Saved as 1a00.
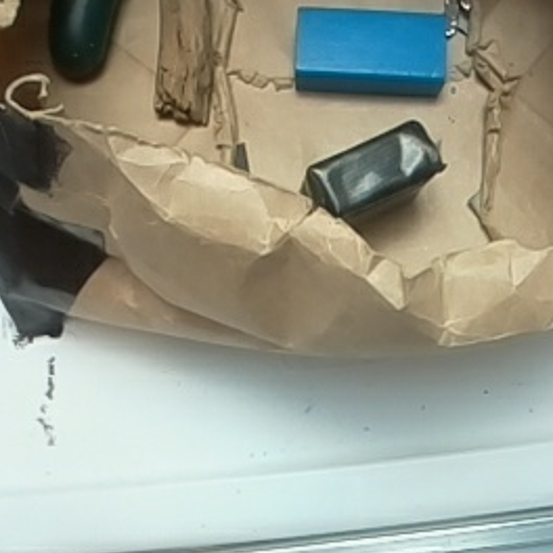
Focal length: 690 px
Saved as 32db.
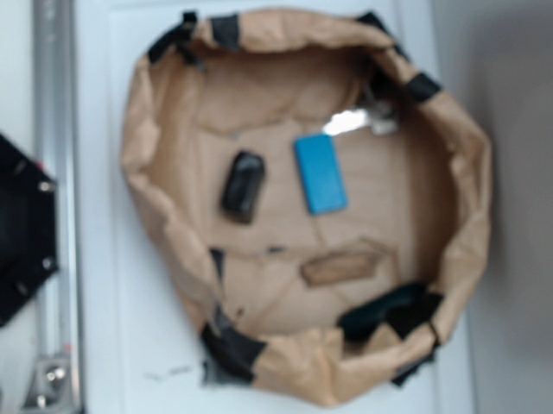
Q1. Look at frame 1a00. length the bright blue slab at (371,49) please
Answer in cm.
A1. Approximately 6.2cm.

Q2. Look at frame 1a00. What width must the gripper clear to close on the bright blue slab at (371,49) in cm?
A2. Approximately 3.5cm.

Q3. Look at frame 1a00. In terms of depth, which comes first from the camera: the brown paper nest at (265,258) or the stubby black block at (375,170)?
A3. The brown paper nest.

